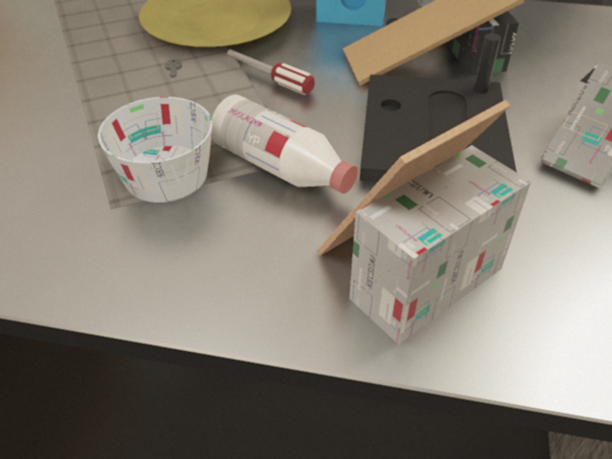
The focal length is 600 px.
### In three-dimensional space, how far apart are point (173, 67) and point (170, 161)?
10.9 inches

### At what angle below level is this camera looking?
45 degrees

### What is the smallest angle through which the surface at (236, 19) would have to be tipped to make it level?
0 degrees

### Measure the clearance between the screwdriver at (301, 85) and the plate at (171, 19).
0.4 inches

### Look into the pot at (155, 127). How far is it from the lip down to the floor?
2.1 inches

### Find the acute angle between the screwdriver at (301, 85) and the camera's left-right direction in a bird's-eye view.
38 degrees

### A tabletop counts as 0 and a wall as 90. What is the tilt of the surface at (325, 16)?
90 degrees

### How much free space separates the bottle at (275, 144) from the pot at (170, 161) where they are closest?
0.3 inches

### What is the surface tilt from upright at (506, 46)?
0 degrees

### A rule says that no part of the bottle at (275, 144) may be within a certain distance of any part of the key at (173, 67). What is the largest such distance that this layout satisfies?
6.2 inches

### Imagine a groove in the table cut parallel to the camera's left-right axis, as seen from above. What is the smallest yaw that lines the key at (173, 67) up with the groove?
83 degrees

